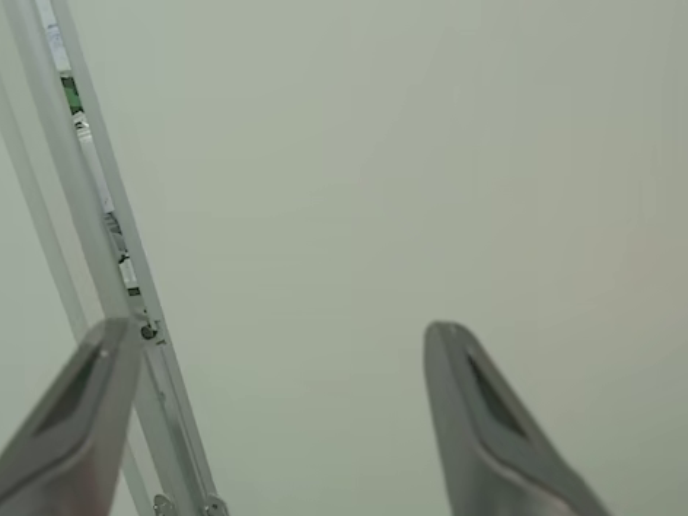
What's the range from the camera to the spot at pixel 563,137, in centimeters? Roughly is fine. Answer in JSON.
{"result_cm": 70}
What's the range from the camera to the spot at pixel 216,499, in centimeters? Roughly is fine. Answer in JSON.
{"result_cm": 98}
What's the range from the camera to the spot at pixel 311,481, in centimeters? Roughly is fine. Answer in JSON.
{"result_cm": 92}
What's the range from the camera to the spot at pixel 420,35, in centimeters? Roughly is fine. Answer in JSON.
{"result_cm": 72}
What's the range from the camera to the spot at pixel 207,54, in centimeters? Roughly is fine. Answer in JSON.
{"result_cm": 81}
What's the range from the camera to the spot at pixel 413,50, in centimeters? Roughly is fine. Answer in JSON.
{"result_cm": 73}
